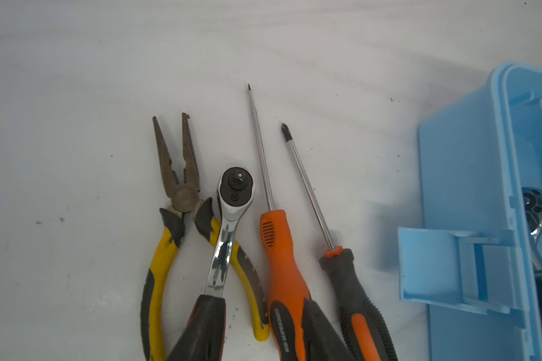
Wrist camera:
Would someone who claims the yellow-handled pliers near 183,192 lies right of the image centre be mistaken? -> yes
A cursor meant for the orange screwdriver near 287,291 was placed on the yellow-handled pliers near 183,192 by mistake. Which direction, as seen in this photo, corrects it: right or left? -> right
